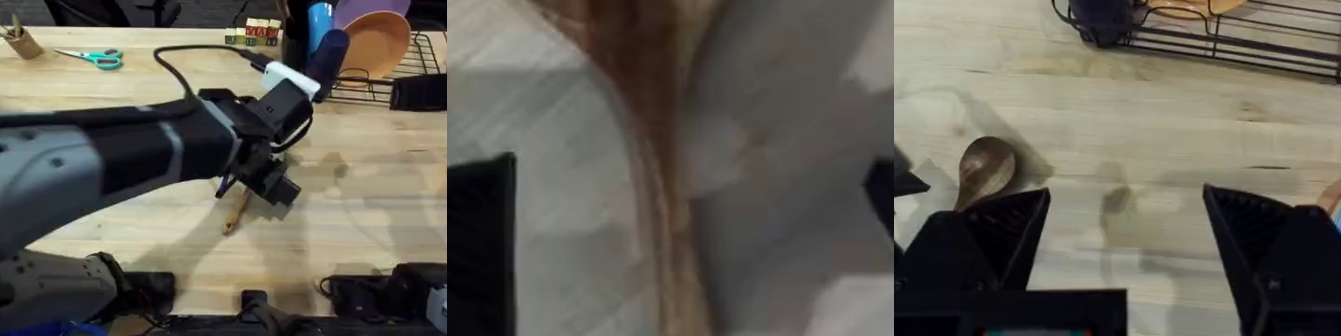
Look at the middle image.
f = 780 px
**Question:** Where along the depth axis is point (540, 182), counting from the camera?
**Answer:** 0.226 metres

**Question:** please estimate depth for point (762, 50)
**Answer:** 0.230 metres

**Question:** How far into the scene is point (717, 48), counting from the camera?
**Answer:** 0.227 metres

**Question:** Need depth of point (848, 255) from the camera.
**Answer:** 0.260 metres

**Question:** distance camera point (661, 189)
**Answer:** 0.228 metres

**Question:** What is the distance between the camera and point (737, 71)?
**Answer:** 0.230 metres

**Question:** How far is point (459, 69) from where the picture was taken?
**Answer:** 0.209 metres

**Question:** Distance, point (848, 255) to point (540, 182)?
**Answer:** 0.100 metres

